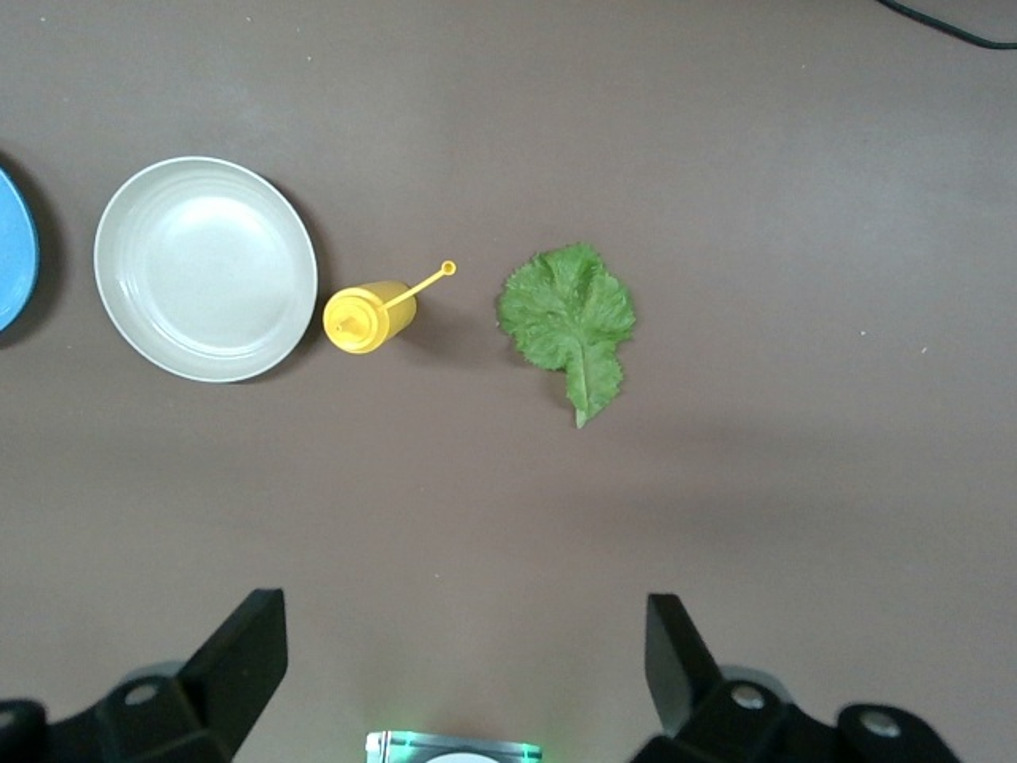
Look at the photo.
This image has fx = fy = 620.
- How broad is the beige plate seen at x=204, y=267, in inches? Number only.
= 7.8
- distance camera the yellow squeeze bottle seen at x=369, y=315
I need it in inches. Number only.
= 16.9
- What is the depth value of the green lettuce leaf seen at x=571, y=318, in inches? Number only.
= 22.4
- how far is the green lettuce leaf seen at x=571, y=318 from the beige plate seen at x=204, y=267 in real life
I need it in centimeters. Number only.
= 34.2
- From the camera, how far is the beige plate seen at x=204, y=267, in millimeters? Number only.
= 563
